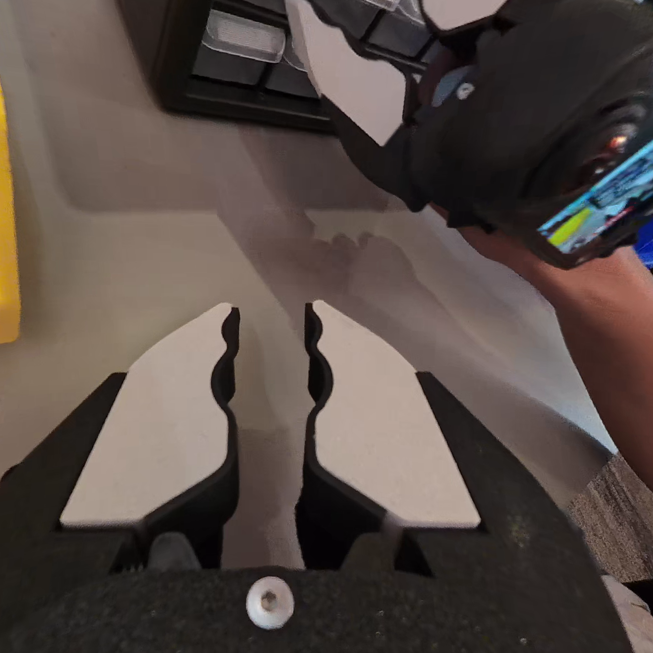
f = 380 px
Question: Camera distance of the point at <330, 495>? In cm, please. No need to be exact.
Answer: Roughly 7 cm from the viewpoint.

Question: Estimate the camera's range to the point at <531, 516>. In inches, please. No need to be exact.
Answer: The camera is 3 in from the point at <531, 516>.

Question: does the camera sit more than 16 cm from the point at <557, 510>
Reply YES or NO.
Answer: NO

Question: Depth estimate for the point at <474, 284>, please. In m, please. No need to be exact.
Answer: 0.35 m or so.

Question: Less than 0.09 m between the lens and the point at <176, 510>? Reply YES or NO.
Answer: YES

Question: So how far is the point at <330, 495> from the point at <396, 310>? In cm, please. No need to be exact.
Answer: Around 21 cm, point to point.

